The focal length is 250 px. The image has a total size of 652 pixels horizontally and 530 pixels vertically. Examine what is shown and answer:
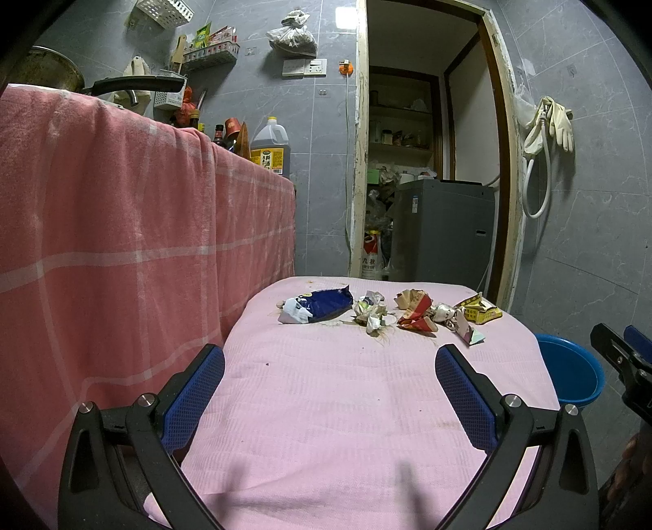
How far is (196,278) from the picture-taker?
254 millimetres

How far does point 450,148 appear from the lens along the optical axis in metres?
1.754

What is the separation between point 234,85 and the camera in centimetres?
75.1

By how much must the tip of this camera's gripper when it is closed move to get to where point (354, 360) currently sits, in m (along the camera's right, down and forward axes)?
(0.029, 0.056, 0.125)

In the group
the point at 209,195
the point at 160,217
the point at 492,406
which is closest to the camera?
the point at 492,406

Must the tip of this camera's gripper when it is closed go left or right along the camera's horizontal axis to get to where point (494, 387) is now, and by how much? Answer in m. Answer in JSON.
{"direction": "right", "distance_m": 0.061}

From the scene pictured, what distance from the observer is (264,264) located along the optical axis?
1.784ft

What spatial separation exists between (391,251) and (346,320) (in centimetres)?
150.3

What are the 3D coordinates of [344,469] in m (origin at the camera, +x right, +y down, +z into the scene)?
(0.011, 0.131, 0.131)

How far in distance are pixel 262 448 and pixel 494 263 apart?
1229 mm

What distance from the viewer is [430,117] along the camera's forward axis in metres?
1.821

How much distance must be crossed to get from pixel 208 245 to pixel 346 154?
0.719 meters

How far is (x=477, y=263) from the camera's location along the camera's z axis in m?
1.273

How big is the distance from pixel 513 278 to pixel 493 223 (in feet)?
1.570

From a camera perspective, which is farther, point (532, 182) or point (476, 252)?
point (476, 252)

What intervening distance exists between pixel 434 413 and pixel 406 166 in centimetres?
221.7

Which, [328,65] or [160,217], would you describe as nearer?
[160,217]

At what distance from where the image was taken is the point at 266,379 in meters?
0.221

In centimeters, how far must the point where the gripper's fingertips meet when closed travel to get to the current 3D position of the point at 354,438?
9.7

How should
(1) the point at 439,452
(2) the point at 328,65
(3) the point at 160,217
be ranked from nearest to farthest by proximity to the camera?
(1) the point at 439,452
(3) the point at 160,217
(2) the point at 328,65

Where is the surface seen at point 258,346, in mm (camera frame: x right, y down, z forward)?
(-79, 81, 270)

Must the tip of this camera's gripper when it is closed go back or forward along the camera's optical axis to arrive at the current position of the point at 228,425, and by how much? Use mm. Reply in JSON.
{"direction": "forward", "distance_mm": 33}

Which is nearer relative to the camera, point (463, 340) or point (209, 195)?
point (209, 195)

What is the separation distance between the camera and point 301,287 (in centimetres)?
47.8

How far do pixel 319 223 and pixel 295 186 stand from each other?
0.162 m

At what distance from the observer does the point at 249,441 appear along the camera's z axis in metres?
0.151

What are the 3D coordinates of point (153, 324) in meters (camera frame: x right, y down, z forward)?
(-0.158, 0.045, 0.183)
